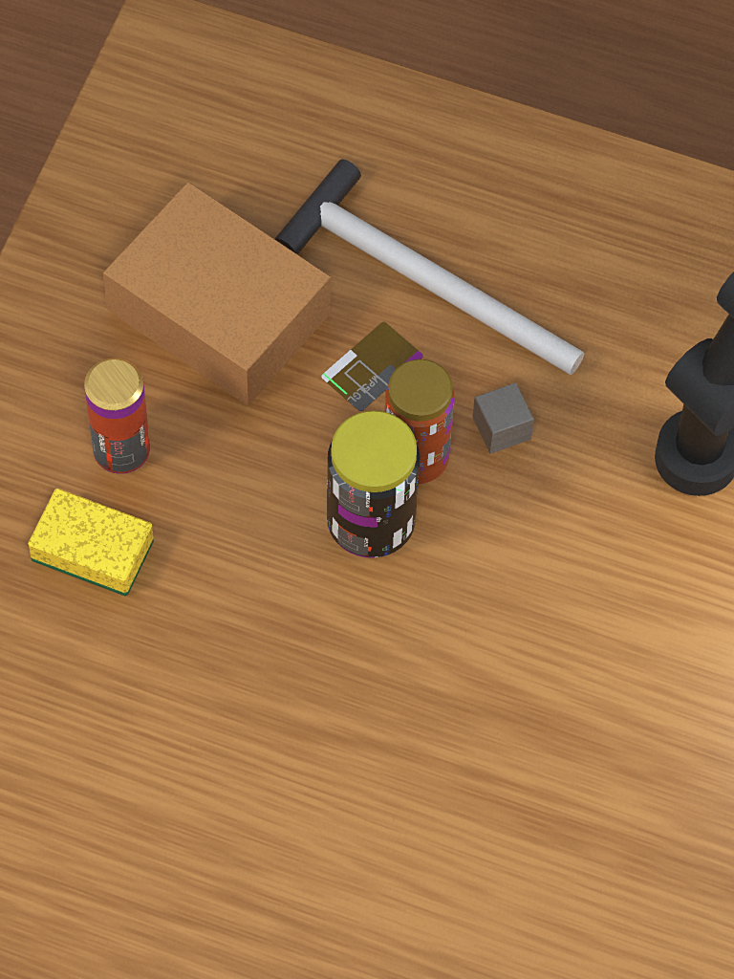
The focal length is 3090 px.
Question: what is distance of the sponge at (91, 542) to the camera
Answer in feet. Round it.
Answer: 9 feet, roughly.

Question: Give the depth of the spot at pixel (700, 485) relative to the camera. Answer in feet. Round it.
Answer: 9 feet.

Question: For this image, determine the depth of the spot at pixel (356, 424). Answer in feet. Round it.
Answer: That's 9 feet.

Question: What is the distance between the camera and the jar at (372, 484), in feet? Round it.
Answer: 9 feet.

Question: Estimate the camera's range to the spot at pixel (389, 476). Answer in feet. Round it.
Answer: 9 feet, roughly.

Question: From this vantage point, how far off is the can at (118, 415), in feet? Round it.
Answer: Estimated at 9 feet.

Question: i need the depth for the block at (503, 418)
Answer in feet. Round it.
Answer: It's roughly 9 feet from the lens.

